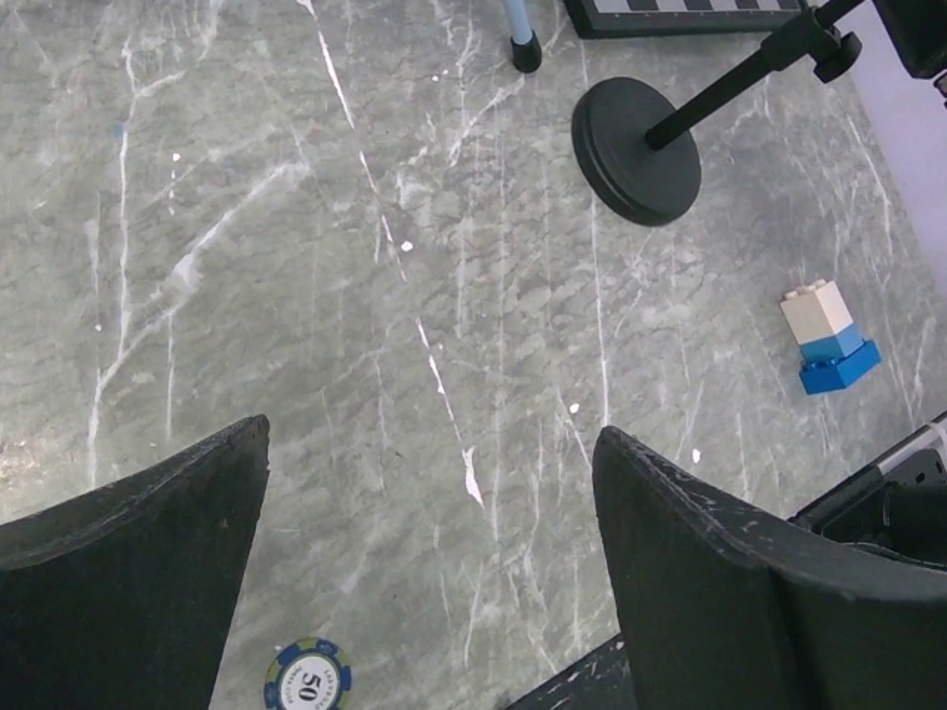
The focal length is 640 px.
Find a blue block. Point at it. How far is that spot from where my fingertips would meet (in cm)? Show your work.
Where the fingertips would meet: pixel (429, 434), depth ≈ 14.9 cm
Blue block: pixel (829, 376), depth ≈ 49.7 cm
Forward = object depth - fingertip depth = 49.7 - 14.9 = 34.8 cm
Right of the fingertips ≈ 29.9 cm
Down from the fingertips ≈ -0.4 cm
Distance = sqrt(forward^2 + right^2 + down^2) = sqrt(34.8^2 + 29.9^2 + (-0.4)^2) = 45.9 cm
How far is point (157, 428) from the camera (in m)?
0.29
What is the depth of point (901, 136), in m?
0.69
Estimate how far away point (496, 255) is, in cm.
39.8
